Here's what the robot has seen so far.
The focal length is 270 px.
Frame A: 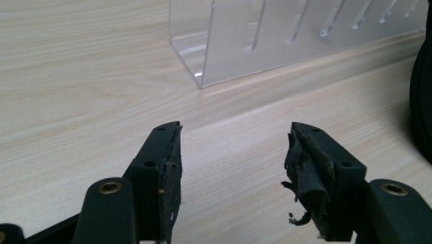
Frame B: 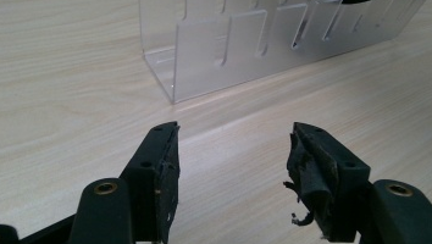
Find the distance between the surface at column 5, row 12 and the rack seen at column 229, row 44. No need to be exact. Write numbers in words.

Two hundred nineteen millimetres

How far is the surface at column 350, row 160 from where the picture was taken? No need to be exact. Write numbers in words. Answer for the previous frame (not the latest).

Seventy-six millimetres

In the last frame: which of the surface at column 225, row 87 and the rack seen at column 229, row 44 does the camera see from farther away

The surface at column 225, row 87

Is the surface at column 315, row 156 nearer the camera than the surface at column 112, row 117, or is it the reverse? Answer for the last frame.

The surface at column 315, row 156

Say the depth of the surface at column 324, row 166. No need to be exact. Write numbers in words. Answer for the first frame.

Seventy-nine millimetres

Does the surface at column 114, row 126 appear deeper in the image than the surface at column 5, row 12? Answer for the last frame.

No

